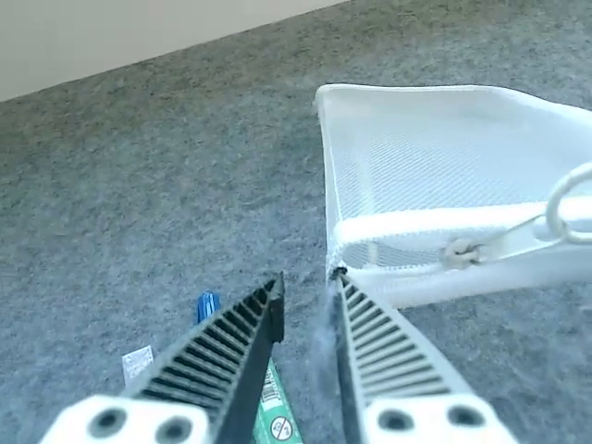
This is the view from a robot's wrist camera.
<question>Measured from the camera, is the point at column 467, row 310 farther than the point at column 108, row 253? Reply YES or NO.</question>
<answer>NO</answer>
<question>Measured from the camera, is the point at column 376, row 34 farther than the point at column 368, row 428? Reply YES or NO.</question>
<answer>YES</answer>
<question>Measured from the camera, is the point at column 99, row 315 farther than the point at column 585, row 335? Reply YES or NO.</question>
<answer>YES</answer>
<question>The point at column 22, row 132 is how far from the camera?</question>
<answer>37.0cm</answer>
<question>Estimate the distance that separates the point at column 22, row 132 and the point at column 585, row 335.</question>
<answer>43.9cm</answer>
